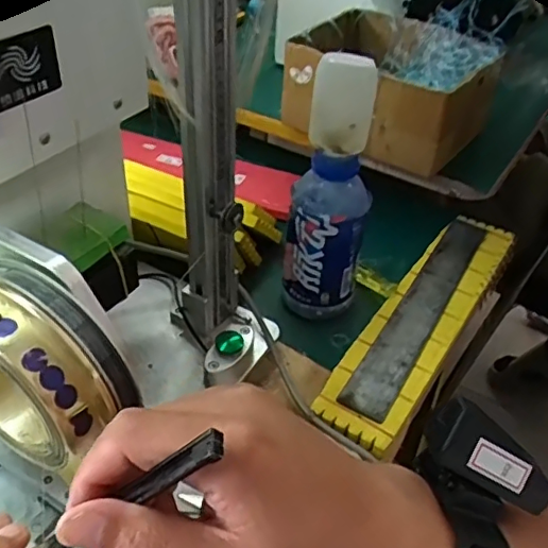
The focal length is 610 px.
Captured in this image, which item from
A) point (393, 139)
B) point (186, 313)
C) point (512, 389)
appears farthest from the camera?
point (512, 389)

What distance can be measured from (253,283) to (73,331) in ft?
1.234

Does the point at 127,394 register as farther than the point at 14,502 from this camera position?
No

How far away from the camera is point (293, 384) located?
1.651 feet

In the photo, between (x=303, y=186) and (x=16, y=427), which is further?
(x=303, y=186)

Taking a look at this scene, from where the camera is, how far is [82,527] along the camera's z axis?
0.237m

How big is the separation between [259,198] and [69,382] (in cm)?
45.9

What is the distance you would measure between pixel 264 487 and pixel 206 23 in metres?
0.277

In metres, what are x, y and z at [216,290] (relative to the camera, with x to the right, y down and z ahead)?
(-0.049, 0.014, 0.512)

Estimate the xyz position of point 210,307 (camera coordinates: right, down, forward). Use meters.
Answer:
(-0.053, 0.028, 0.514)

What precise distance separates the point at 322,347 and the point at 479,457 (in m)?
0.257

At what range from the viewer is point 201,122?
16.11 inches

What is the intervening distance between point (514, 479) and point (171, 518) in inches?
6.68

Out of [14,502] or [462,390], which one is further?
[462,390]

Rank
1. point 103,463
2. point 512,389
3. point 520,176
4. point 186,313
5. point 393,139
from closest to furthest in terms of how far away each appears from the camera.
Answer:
point 103,463, point 186,313, point 393,139, point 520,176, point 512,389

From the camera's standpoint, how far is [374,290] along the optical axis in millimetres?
602

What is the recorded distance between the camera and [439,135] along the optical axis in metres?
0.596

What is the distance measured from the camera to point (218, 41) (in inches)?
15.31

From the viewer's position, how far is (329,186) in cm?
51.1

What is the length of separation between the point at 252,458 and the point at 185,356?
27.5cm

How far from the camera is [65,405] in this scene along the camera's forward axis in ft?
0.947

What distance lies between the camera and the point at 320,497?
0.256 m

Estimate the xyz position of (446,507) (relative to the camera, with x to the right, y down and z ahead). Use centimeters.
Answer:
(8.6, 11.6, 30.2)
